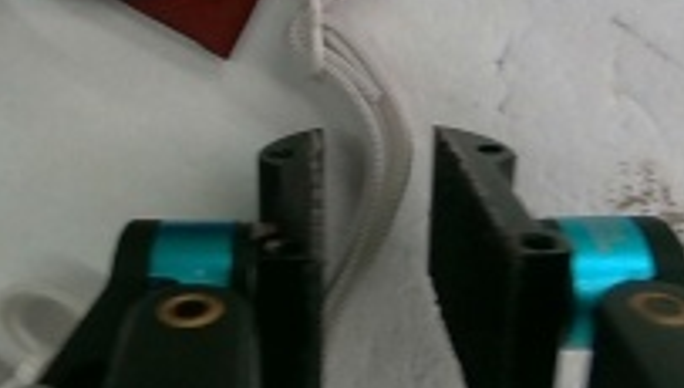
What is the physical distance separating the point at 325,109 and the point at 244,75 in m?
0.01

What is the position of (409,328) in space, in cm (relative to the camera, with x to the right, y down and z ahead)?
(1.0, 2.1, 11.4)

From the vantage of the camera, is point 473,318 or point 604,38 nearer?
point 473,318

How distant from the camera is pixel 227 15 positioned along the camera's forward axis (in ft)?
0.36

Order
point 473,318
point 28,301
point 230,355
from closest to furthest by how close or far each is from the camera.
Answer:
point 230,355
point 473,318
point 28,301

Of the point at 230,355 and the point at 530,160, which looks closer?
the point at 230,355

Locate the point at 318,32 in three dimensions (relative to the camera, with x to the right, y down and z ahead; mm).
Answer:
(-4, -25, 113)

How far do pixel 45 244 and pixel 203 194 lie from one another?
0.03 metres

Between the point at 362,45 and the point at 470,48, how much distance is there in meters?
0.02

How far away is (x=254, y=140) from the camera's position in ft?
0.37

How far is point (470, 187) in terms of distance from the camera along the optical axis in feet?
0.27

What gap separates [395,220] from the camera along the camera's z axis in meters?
0.11

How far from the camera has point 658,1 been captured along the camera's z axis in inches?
4.70

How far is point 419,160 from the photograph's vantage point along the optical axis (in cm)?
11.5

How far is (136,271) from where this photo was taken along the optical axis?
75mm

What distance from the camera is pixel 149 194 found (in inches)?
4.38

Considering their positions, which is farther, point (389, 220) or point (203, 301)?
point (389, 220)

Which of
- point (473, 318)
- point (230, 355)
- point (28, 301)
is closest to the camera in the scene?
point (230, 355)

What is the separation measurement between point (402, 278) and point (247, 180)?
1.11 inches

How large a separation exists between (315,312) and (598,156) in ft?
0.21

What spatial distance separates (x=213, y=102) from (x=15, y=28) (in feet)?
0.11

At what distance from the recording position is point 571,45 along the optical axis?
118mm

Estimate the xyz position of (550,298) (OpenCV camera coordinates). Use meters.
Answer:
(0.020, 0.010, 0.072)
